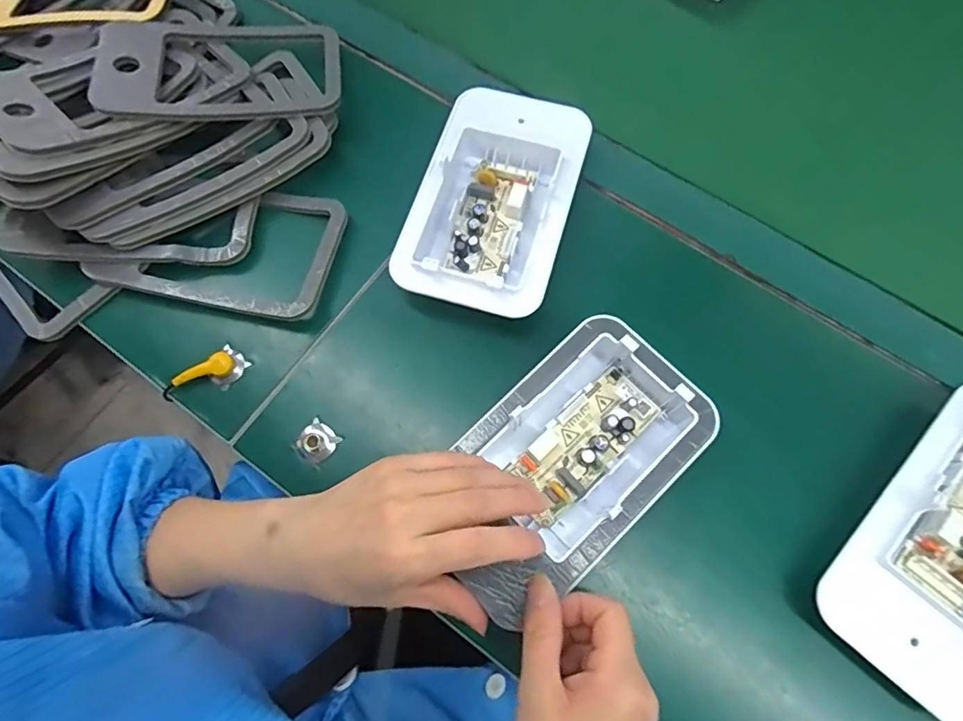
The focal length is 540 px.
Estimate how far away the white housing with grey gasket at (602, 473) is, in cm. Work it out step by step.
Edges: (664, 359), (456, 577)
True span: about 17.7 cm
Span in pixels = sqrt((664 - 456)^2 + (577 - 359)^2) = 301 px
Depth = focal length * true span / span in pixels = 540 * 17.7 / 301 = 31.8 cm
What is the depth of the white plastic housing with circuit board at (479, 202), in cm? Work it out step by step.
Edges: (521, 96), (458, 305)
True span: about 15.2 cm
Span in pixels = sqrt((521 - 458)^2 + (305 - 96)^2) = 218 px
Depth = focal length * true span / span in pixels = 540 * 15.2 / 218 = 37.7 cm
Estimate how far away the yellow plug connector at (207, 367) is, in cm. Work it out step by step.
Edges: (171, 378), (235, 365)
True span: about 4.2 cm
Span in pixels = sqrt((235 - 171)^2 + (378 - 365)^2) = 65 px
Depth = focal length * true span / span in pixels = 540 * 4.2 / 65 = 34.9 cm
